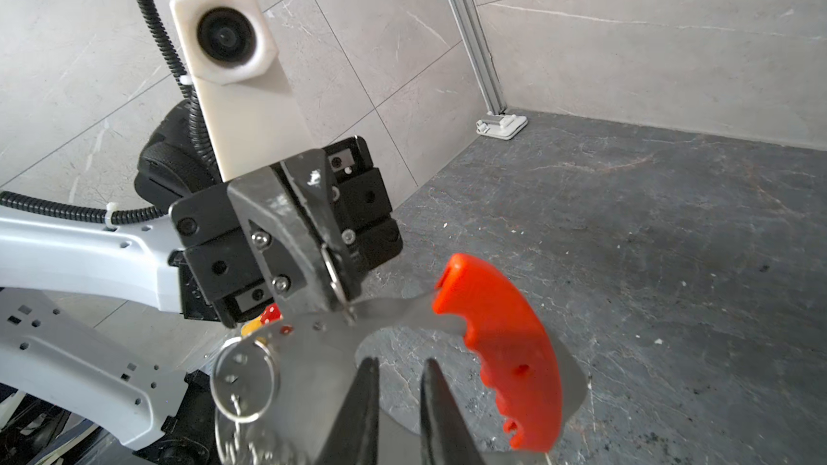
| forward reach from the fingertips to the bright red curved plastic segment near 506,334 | 0.8 centimetres |
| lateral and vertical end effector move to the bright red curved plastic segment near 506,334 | 3.4 centimetres to the right; 0.5 centimetres up |
